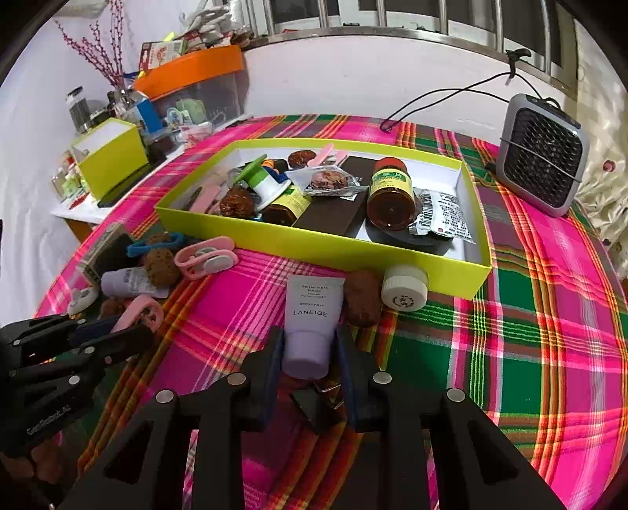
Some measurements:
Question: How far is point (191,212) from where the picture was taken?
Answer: 17.5 cm

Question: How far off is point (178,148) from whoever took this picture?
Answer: 43.5 cm

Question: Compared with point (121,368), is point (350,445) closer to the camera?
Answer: Yes

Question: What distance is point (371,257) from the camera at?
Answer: 14.3 cm

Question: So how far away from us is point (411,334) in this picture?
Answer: 12.9 cm

